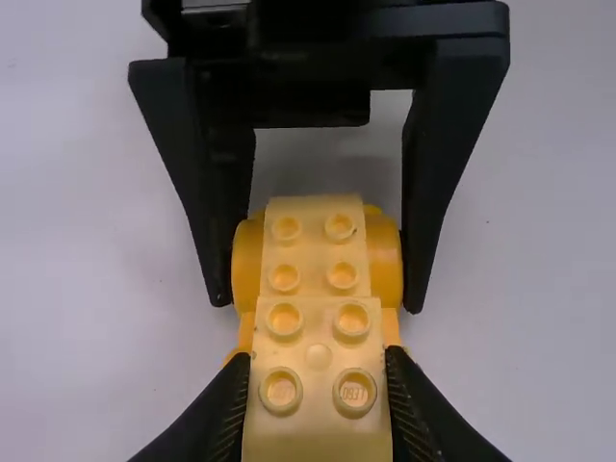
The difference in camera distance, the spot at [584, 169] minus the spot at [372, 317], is 0.080 m.
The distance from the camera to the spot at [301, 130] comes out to 0.191 m.
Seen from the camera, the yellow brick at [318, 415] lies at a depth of 0.080 m.
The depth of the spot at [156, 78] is 0.101 m.
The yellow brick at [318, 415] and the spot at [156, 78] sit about 0.094 m from each other.
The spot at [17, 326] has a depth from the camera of 0.143 m.
